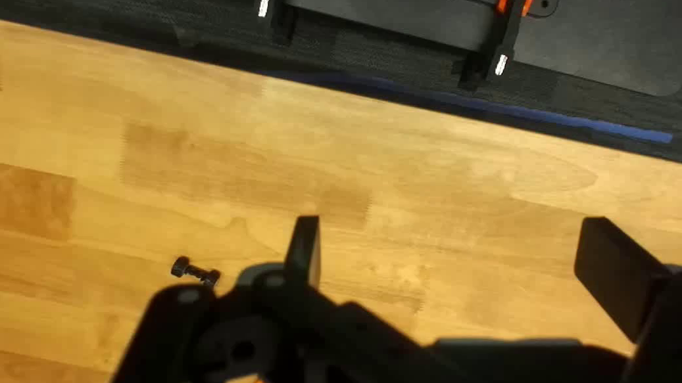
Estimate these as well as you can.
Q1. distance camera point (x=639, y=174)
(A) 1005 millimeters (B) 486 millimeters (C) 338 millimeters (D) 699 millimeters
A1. (B) 486 millimeters

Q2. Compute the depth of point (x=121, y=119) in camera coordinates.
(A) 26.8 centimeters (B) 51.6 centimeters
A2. (B) 51.6 centimeters

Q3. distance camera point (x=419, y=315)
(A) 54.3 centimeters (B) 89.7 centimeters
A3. (A) 54.3 centimeters

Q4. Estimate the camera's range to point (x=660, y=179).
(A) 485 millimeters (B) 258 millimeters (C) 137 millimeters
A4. (A) 485 millimeters

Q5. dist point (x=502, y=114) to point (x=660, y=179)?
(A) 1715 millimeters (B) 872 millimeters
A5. (B) 872 millimeters

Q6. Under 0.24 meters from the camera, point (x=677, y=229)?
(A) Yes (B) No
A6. (B) No

